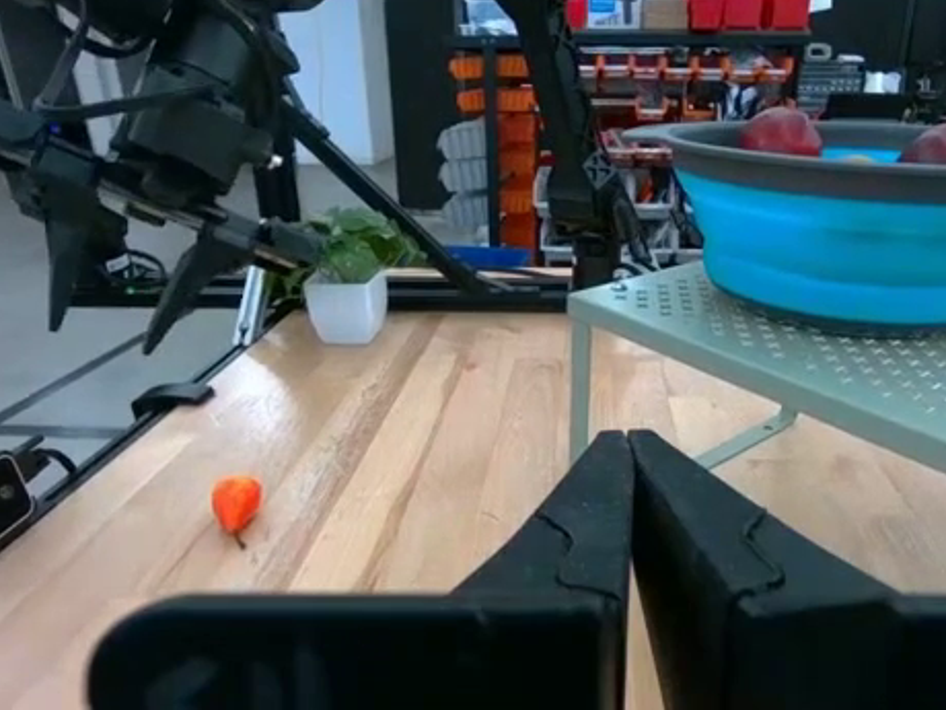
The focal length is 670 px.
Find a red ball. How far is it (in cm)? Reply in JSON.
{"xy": [782, 132], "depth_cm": 36.5}
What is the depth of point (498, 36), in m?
2.572
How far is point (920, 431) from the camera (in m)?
0.225
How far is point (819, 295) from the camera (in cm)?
28.8
